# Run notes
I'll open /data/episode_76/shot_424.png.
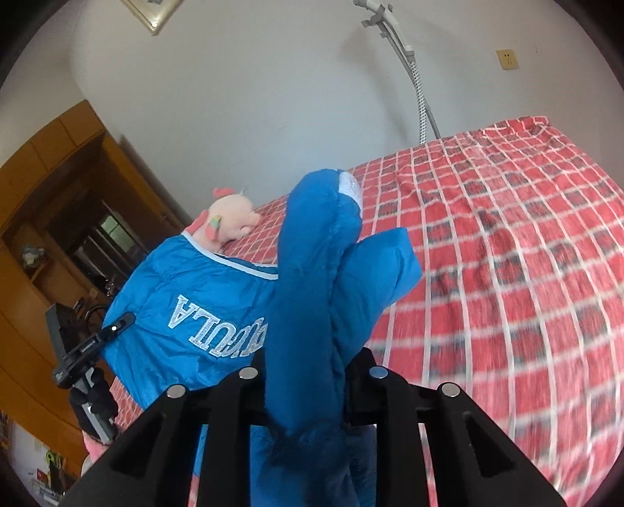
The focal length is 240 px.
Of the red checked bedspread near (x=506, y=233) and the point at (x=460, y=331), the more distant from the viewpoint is the red checked bedspread near (x=506, y=233).
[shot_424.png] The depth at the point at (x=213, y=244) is seventy-seven centimetres.
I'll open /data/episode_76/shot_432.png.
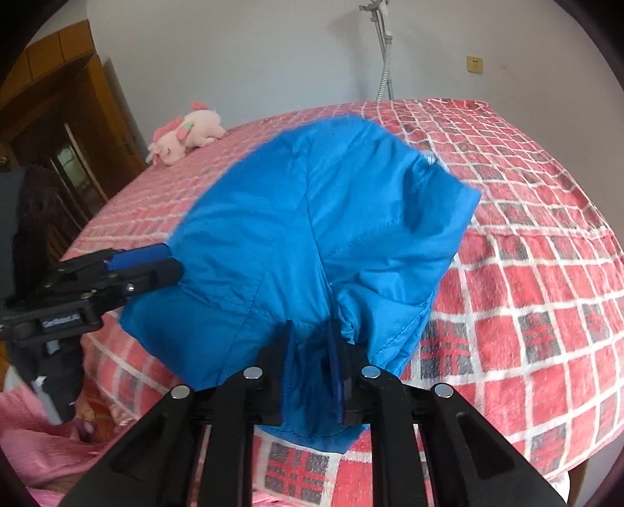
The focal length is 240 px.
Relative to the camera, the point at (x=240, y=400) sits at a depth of six centimetres.
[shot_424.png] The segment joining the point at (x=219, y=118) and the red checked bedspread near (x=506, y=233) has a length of one hundred forty-seven centimetres.
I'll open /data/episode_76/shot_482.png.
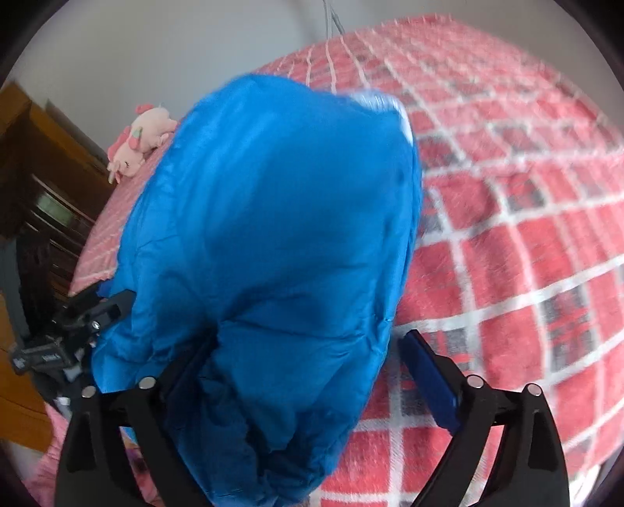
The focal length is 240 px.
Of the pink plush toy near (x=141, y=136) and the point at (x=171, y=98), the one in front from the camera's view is the pink plush toy near (x=141, y=136).
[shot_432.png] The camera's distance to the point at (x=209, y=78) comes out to one hundred seven centimetres.
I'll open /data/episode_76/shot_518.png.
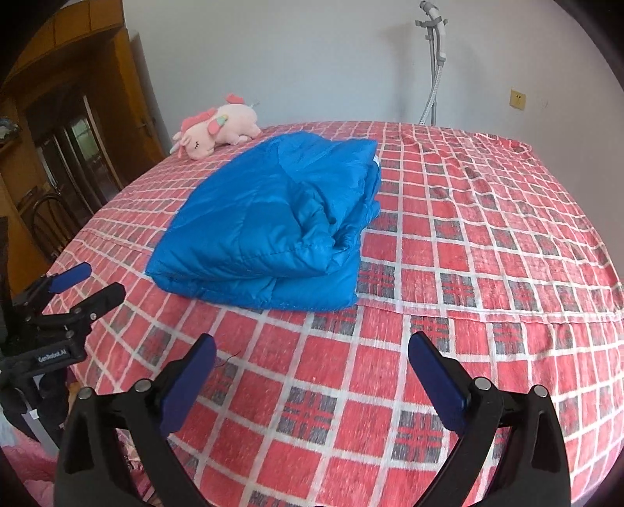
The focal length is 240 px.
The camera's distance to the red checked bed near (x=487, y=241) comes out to twenty-seven centimetres.
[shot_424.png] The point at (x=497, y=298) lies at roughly twenty-two centimetres from the camera.
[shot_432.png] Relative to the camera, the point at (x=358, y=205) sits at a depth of fifteen centimetres.
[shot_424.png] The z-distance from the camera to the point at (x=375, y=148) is one hundred seven centimetres.
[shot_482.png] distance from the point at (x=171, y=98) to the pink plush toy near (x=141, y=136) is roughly seventy-seven centimetres
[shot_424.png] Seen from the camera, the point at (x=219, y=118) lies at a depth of one hundred fourteen centimetres.
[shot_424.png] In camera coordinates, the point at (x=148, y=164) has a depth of one hundred fifty-four centimetres.
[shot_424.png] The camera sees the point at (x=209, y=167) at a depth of one hundred forty-five centimetres.
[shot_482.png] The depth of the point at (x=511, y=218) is twelve centimetres.
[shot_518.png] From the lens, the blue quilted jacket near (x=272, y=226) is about nineteen centimetres away.
